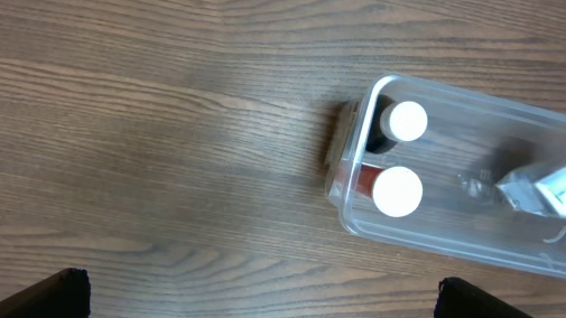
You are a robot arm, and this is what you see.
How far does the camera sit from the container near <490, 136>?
39.9 cm.

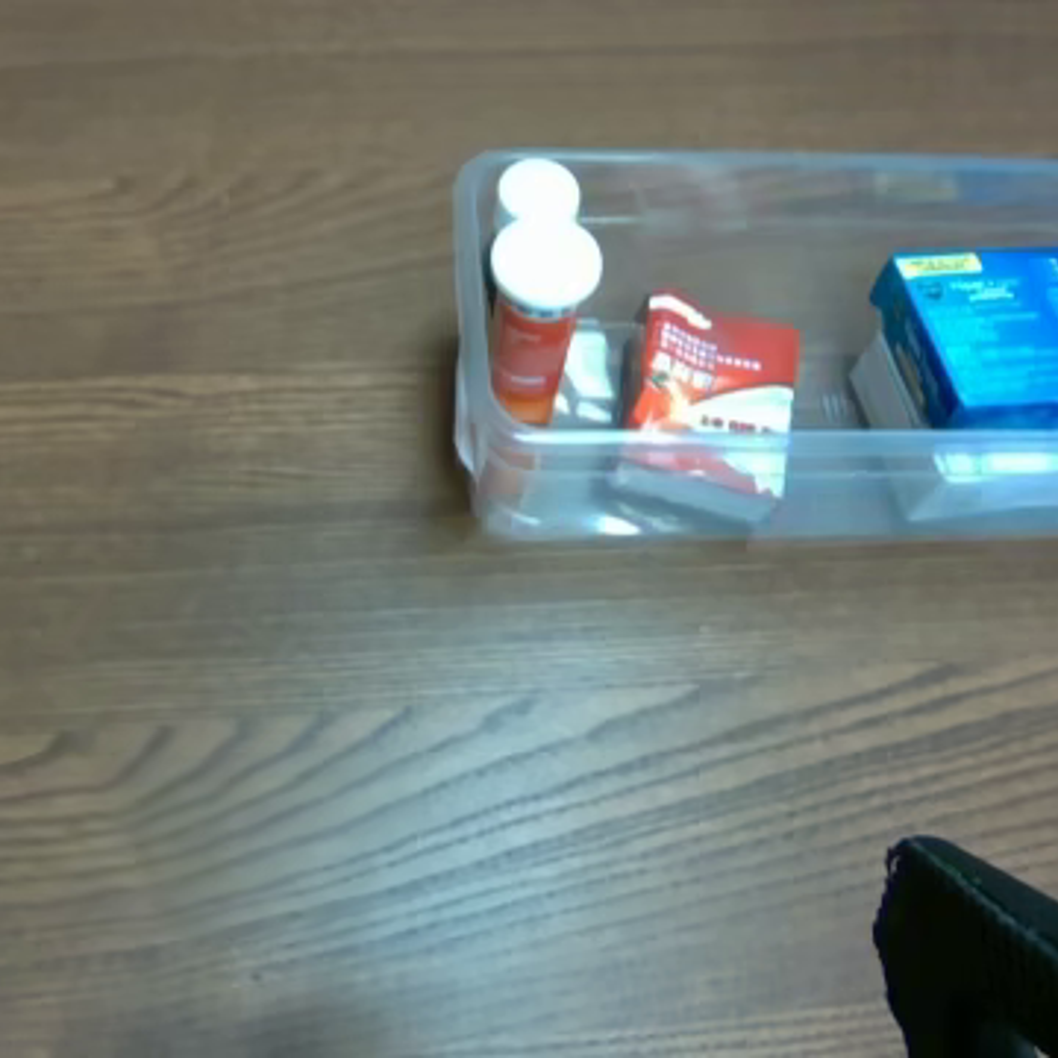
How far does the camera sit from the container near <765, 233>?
40.8 cm.

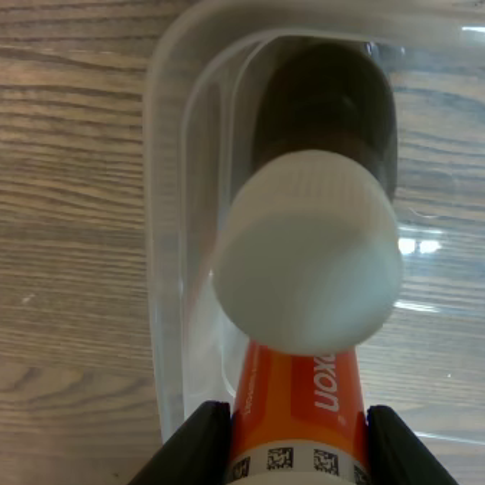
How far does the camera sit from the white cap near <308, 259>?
6.6 cm.

